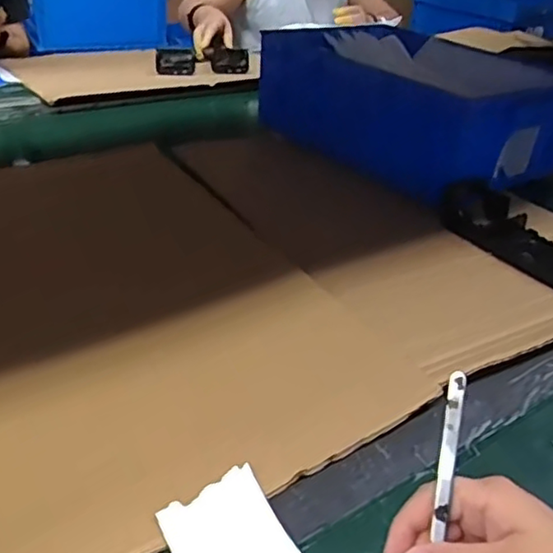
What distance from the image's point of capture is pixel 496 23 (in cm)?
218.9

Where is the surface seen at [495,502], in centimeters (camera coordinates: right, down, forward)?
(11.3, 11.6, 33.4)

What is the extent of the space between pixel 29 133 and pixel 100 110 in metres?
0.129

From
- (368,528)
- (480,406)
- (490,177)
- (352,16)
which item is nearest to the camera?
(368,528)

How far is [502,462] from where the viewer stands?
1.524 feet

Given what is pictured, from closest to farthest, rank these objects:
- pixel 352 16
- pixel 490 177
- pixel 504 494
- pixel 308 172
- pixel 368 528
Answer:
pixel 504 494
pixel 368 528
pixel 490 177
pixel 308 172
pixel 352 16

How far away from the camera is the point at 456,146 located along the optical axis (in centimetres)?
76.2

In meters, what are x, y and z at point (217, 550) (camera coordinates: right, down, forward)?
(-0.034, 0.159, 0.385)

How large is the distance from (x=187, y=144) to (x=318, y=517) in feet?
2.511

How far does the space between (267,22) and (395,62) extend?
983mm

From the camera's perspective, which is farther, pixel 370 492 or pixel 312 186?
pixel 312 186

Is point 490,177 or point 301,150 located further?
point 301,150

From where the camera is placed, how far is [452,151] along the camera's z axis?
769mm

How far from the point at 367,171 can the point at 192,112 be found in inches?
15.84

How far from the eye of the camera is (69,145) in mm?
1089

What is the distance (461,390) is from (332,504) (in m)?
0.126

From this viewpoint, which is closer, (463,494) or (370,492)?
(463,494)

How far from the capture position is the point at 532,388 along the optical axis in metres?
0.532

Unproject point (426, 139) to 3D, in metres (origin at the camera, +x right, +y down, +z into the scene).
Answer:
(0.191, -0.175, 0.792)

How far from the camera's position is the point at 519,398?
522mm

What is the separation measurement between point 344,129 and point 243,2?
3.353ft

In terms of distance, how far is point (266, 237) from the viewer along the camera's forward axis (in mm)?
760

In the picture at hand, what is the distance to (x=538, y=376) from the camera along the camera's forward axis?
54.3 centimetres
